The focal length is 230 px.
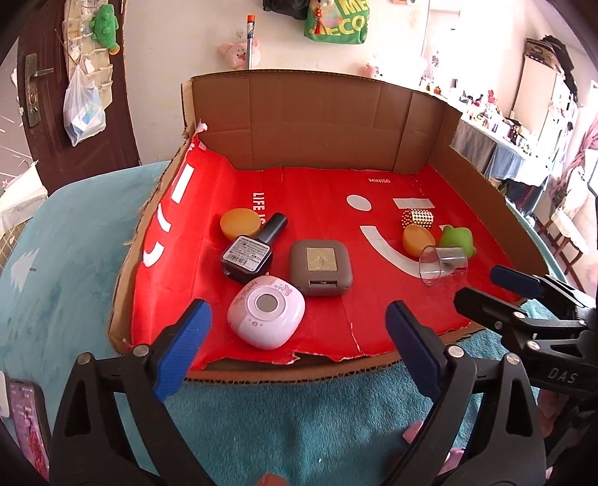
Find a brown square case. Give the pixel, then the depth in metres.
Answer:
(321, 267), 0.173 metres

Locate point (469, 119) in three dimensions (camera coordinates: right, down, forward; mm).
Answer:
(1223, -851, 1130)

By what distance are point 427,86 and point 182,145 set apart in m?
1.66

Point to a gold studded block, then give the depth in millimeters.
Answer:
(418,217), 228 millimeters

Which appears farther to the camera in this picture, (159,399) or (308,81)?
(308,81)

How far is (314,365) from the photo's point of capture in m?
0.12

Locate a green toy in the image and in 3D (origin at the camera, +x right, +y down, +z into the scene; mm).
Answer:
(456, 240), at (160, 2, 191)

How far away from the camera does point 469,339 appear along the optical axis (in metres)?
0.15

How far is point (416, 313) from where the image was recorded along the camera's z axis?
171 mm

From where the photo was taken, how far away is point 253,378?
99mm

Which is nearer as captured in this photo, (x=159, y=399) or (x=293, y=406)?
(x=159, y=399)

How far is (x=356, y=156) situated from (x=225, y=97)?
0.20m

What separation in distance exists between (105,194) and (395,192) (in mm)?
432

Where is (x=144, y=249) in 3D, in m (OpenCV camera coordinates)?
(-0.100, 0.007, 0.127)

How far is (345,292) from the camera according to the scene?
180mm

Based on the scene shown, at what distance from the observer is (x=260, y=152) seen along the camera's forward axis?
0.29 metres

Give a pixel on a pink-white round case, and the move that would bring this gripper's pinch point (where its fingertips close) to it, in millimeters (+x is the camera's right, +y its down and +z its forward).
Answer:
(266, 317), offset (-19, 14, 6)

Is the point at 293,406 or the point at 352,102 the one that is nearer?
the point at 293,406

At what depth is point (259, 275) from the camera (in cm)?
17.2

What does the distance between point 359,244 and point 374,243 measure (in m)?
0.02

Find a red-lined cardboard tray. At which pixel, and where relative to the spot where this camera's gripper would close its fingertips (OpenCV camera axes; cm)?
(321, 209), offset (2.7, -6.7, 12.2)

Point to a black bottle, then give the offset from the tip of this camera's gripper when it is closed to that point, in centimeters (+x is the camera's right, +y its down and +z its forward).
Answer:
(252, 252), offset (-3.5, -2.4, 4.8)

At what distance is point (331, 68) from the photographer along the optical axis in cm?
101.9
